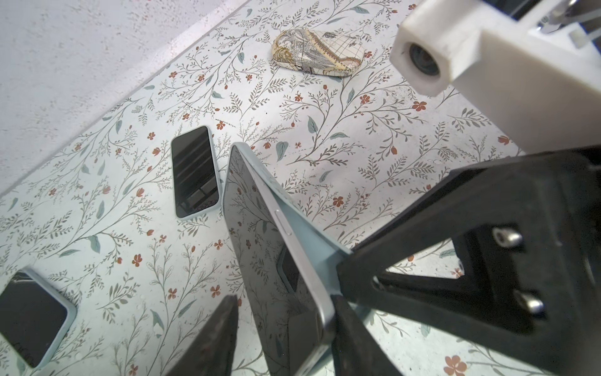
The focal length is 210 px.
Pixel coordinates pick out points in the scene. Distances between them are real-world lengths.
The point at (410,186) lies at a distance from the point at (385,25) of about 28.6 cm.
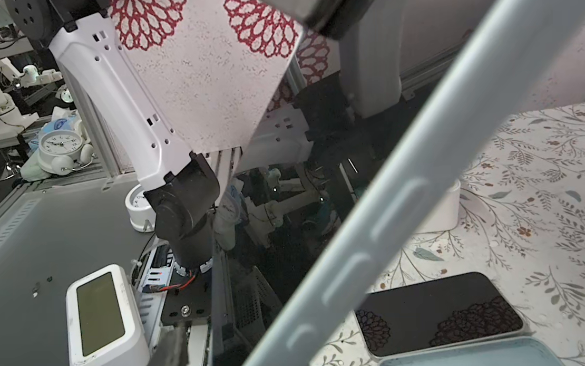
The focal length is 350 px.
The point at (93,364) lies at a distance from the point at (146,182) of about 18.5 cm.
